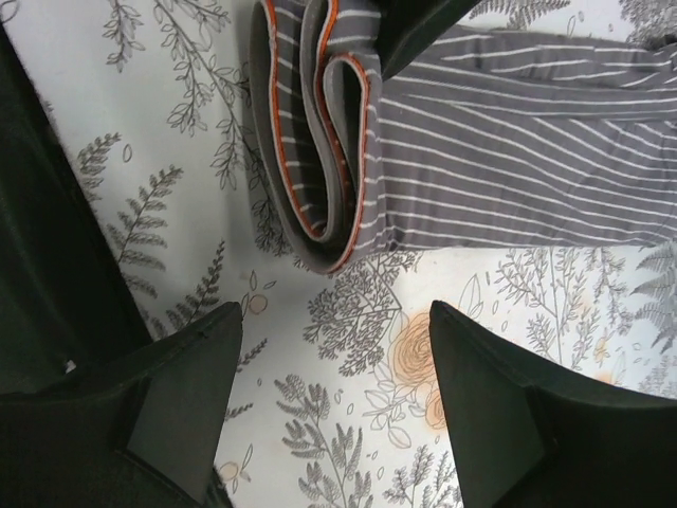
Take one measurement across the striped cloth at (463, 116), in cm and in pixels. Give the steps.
Actual size ≈ 9.0 cm
Edges: (463, 26), (463, 246)
Size in pixels = 246 - 26 = 220 px
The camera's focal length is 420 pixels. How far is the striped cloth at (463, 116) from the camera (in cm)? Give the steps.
Distance from the camera = focal length × actual size / size in pixels = 420 × 9.0 / 220 = 17.2 cm
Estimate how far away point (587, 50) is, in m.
0.197
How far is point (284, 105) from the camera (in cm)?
12.3
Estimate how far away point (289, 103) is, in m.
0.123
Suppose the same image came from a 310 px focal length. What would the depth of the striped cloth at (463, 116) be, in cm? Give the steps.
Distance from the camera = focal length × actual size / size in pixels = 310 × 9.0 / 220 = 12.7 cm
